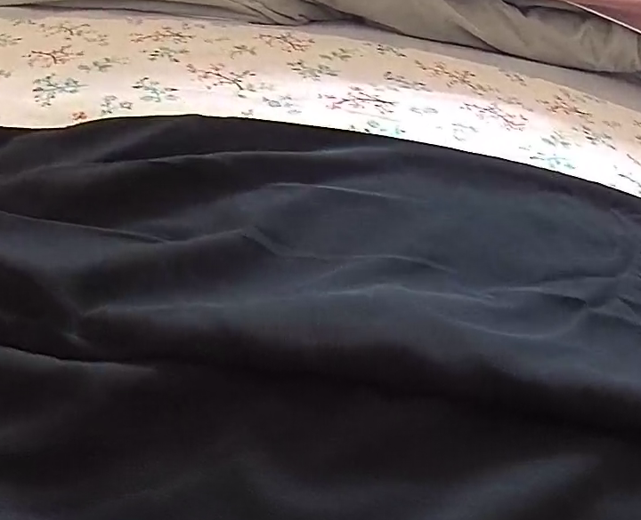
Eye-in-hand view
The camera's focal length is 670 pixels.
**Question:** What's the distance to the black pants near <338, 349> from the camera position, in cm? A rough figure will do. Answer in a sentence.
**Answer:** The distance between the lens and the black pants near <338, 349> is 25 cm.

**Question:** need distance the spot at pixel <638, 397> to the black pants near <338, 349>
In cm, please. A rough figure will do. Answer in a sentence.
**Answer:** In the real scene, the spot at pixel <638, 397> and the black pants near <338, 349> are separated by 13 cm, point to point.

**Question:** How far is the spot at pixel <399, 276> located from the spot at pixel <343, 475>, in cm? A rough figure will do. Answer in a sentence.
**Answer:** The segment joining the spot at pixel <399, 276> and the spot at pixel <343, 475> has a length of 12 cm.

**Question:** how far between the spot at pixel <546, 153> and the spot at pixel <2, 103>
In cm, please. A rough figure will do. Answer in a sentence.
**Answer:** The distance of the spot at pixel <546, 153> from the spot at pixel <2, 103> is about 41 cm.

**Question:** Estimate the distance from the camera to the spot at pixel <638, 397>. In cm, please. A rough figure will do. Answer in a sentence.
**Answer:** The distance between the lens and the spot at pixel <638, 397> is 26 cm.

